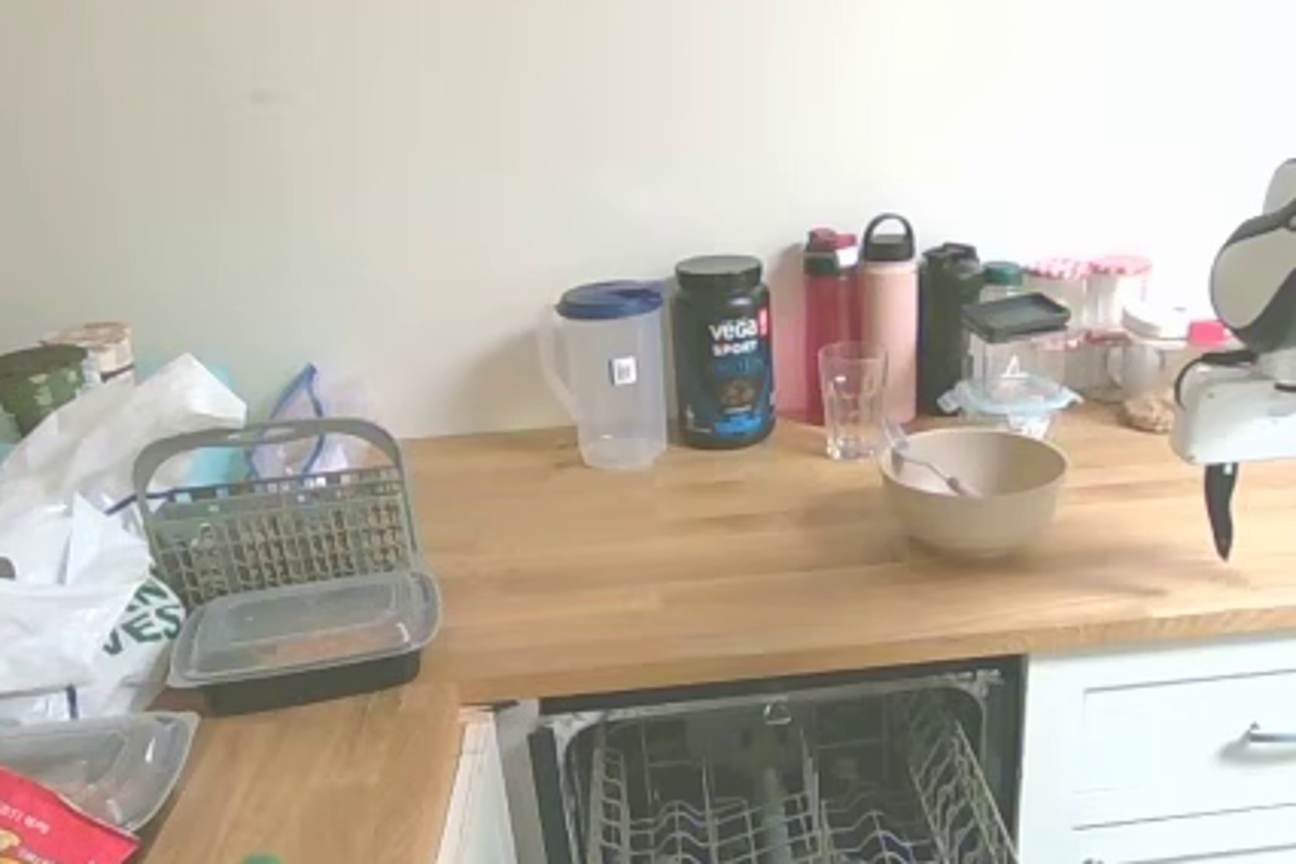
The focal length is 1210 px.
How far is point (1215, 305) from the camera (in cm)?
91.6
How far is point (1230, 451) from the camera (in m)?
1.040
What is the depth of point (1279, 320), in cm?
86.9
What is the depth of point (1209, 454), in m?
1.039
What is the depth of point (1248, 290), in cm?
87.9
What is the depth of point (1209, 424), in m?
1.029
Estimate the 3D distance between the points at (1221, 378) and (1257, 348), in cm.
12.7
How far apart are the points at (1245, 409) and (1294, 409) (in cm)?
4.3
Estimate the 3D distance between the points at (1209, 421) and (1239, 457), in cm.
4.7
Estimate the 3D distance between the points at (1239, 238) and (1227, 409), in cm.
18.5
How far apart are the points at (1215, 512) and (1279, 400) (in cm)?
11.4
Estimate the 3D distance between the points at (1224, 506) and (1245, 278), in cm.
25.9
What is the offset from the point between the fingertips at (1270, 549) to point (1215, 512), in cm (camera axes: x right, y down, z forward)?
-5.7, -3.3, -1.7
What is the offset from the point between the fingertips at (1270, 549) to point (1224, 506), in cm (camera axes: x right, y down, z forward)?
-5.5, -3.9, -3.2
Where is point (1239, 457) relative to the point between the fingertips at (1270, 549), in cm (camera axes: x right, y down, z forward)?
-5.2, -8.1, -5.6
